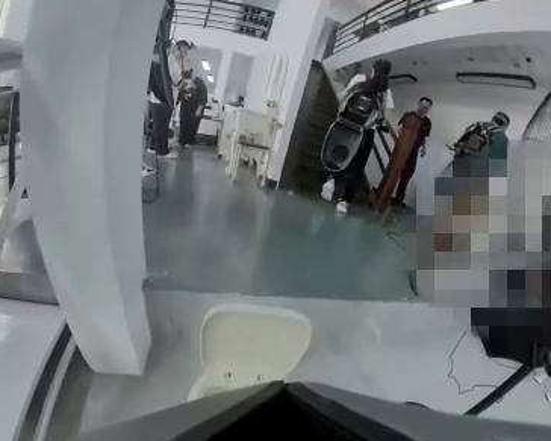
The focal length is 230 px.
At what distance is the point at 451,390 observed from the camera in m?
0.806

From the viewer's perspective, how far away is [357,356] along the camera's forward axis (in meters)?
0.959

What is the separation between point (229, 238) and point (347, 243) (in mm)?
841

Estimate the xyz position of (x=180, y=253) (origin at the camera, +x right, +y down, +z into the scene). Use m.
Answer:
(-0.413, 0.134, 0.950)

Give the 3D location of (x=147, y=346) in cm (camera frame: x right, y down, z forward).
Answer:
(-52.0, 47.5, 74.6)

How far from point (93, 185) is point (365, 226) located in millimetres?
2122

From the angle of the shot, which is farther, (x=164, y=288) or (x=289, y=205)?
(x=289, y=205)

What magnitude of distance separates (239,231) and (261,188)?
3.790ft

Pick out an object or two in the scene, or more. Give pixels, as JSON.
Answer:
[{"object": "raised lid", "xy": [253, 344]}]

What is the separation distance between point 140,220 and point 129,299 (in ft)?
0.798

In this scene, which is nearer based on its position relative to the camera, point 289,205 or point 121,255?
point 121,255

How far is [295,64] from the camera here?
7.263ft

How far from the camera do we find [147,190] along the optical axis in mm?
1640

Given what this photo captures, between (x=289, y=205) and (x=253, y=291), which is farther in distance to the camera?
(x=289, y=205)

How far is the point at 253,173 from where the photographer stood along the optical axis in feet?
10.262

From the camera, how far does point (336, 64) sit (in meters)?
4.791

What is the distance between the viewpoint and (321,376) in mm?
823

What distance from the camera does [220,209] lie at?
1.570 metres
